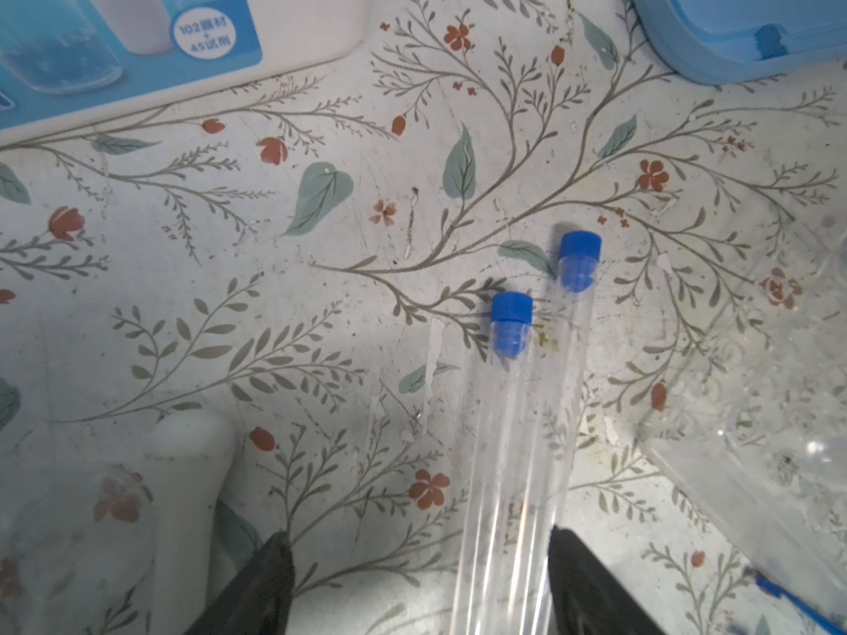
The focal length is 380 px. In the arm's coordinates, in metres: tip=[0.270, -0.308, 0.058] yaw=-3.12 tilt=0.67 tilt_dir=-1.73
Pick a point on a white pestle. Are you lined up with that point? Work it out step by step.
White pestle: pixel (194, 495)
Going straight down, the gripper lands at: (400, 511)
Gap right in the picture ≈ -0.064 m
Gap up in the picture ≈ 0.010 m
Picture right, in the arm's axes = (cos(yaw), sin(yaw)) = (cos(-3.12), sin(-3.12)) = (-1.000, -0.022)
Picture up, in the arm's axes = (-sin(yaw), cos(yaw)) = (0.022, -1.000)
Move = gap right × picture right + gap up × picture up = -0.064 × (-1.000, -0.022) + 0.010 × (0.022, -1.000) = (0.064, -0.009) m
New position = tip + move = (0.270, -0.308) + (0.064, -0.009) = (0.334, -0.317) m
Length of the move = √(0.064² + (-0.009)²) = 0.065 m
Lined up (within 0.02 m)? 0.065 ≥ 0.02, so no
